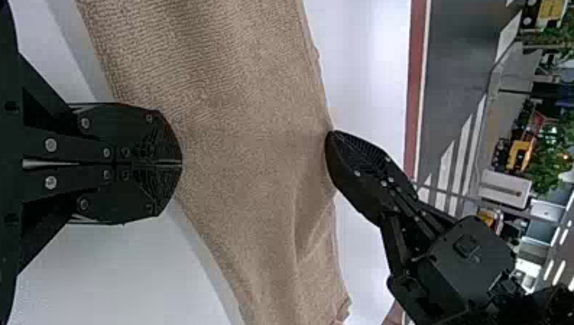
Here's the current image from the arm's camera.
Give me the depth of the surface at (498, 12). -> Around 4.830m
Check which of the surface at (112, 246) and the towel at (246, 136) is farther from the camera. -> The towel at (246, 136)
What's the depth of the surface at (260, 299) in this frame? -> Around 0.324m
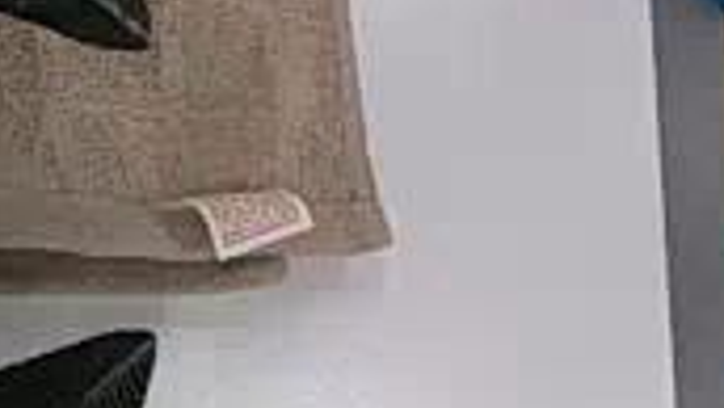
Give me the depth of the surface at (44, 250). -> Around 0.214m
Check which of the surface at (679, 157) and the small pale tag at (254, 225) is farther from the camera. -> The surface at (679, 157)
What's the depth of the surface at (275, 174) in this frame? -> Around 0.261m
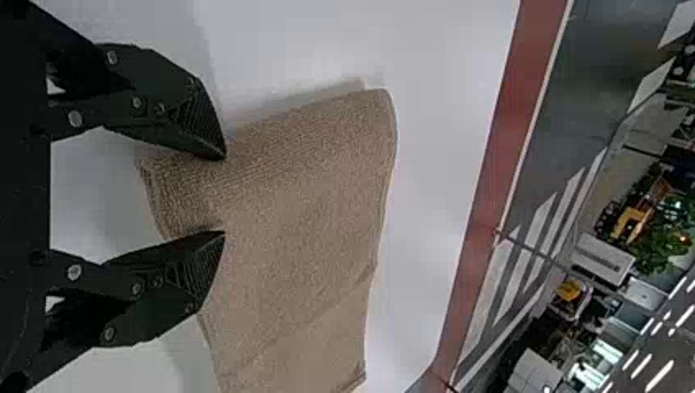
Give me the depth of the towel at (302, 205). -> Around 0.263m
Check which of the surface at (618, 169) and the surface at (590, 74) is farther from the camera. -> The surface at (618, 169)
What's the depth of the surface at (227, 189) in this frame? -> Around 0.216m
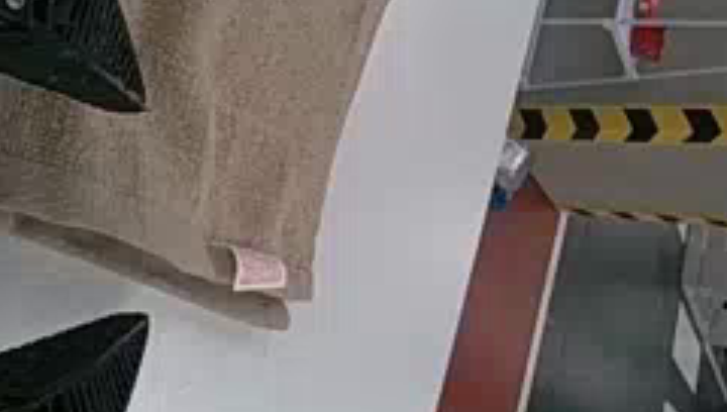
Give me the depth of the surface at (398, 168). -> Around 0.397m
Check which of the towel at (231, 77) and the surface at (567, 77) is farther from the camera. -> The surface at (567, 77)
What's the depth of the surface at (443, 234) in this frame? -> Around 0.448m
